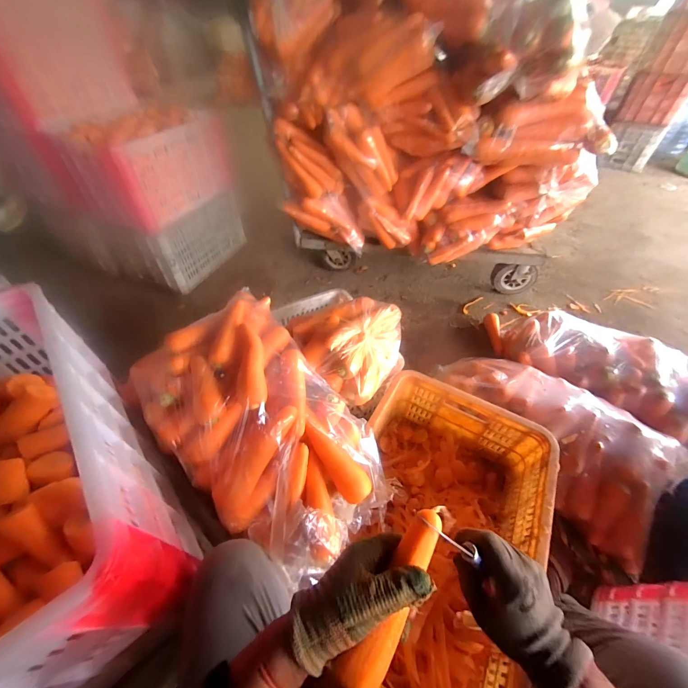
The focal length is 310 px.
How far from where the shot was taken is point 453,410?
748 mm

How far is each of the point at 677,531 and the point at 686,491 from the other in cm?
10.6

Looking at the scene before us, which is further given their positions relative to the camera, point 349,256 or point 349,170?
point 349,256

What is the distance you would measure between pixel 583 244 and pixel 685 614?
1.77 meters

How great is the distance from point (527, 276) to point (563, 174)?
464mm

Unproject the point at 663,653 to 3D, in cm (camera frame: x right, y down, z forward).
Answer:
(35.1, 34.0, 34.3)

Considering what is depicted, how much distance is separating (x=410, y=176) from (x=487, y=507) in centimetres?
102.6

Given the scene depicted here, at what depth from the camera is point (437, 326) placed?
1293 millimetres

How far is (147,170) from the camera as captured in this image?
105.9 cm

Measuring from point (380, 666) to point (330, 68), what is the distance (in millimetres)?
1160

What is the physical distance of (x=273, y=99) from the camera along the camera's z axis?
0.96m

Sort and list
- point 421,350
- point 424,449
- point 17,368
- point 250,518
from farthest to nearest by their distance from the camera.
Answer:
point 421,350 > point 424,449 > point 17,368 > point 250,518

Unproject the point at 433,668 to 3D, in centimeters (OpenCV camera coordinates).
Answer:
(13.9, 50.4, 48.2)

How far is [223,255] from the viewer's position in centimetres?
156.2

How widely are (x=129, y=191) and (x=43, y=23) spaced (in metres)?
0.63

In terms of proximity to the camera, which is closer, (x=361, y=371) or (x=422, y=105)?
(x=361, y=371)

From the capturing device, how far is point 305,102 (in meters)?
0.90

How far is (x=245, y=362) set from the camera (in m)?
0.55

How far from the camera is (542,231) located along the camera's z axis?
111.3cm

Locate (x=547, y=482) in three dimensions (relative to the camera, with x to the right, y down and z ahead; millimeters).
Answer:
(381, 260, 585)

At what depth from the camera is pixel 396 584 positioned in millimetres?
259

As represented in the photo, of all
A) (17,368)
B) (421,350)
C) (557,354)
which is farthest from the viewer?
(421,350)

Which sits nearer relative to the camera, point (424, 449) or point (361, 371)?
point (361, 371)
